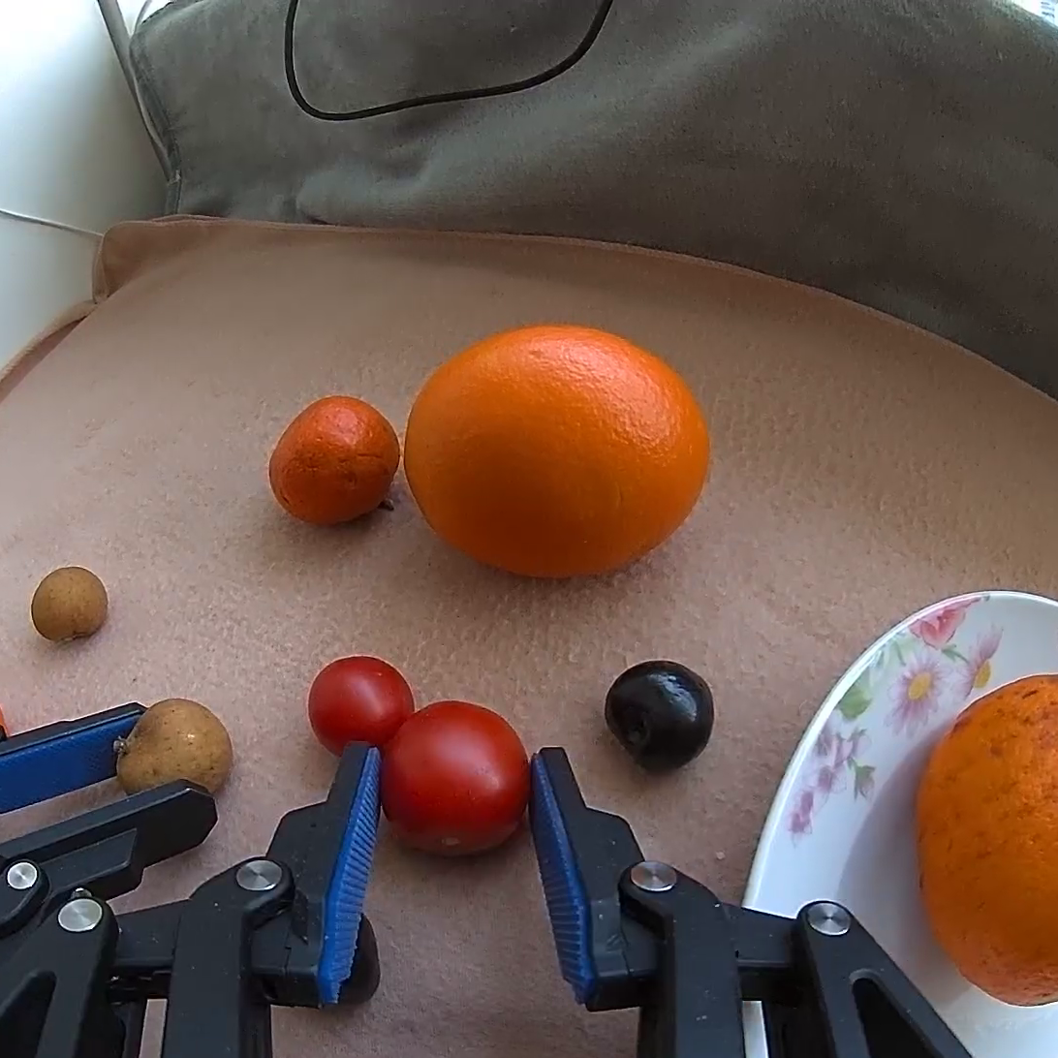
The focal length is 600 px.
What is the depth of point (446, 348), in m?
0.224
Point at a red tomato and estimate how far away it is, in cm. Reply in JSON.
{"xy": [456, 767], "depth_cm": 11.2}
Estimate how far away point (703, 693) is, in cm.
12.1
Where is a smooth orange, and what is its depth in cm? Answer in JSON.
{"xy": [553, 448], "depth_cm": 12.3}
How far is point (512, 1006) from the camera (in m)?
0.104
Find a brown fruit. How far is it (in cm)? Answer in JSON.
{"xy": [177, 741], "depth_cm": 12.8}
